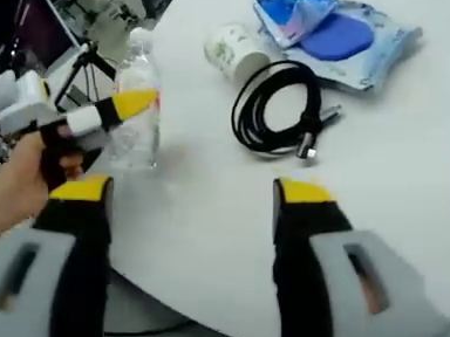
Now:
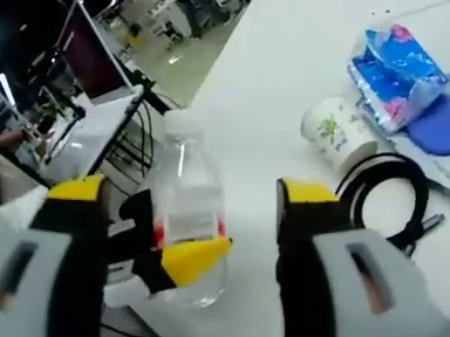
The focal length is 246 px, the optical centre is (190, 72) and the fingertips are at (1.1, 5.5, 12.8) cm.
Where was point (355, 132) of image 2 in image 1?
[242, 47]
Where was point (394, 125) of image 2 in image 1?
[287, 41]
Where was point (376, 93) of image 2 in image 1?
[273, 19]
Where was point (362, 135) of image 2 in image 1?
[248, 48]
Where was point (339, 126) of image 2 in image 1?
[228, 46]
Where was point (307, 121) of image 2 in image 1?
[209, 49]
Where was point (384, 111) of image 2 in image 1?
[280, 32]
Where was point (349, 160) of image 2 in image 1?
[241, 72]
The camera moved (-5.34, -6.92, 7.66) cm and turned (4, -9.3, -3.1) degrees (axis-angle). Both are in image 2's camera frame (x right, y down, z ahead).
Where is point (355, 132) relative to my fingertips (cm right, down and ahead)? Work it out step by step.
Same point in image 1: (242, 47)
Lens distortion: too large to triangulate
Estimated depth ≈ 20.4 cm
Right of the camera ≈ 16.8 cm
Down from the camera ≈ 6.2 cm
Offset = (right, down, depth) - fingertips = (16.8, 6.2, 20.4) - (1.1, 5.5, 12.8) = (15.7, 0.7, 7.6) cm
Between the fingers? no
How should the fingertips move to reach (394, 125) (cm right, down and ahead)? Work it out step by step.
Same point in image 1: (287, 41)
Lens distortion: too large to triangulate
Estimated depth ≈ 19.5 cm
Right of the camera ≈ 22.3 cm
Down from the camera ≈ 5.8 cm
Offset = (right, down, depth) - fingertips = (22.3, 5.8, 19.5) - (1.1, 5.5, 12.8) = (21.2, 0.3, 6.7) cm
Between the fingers? no
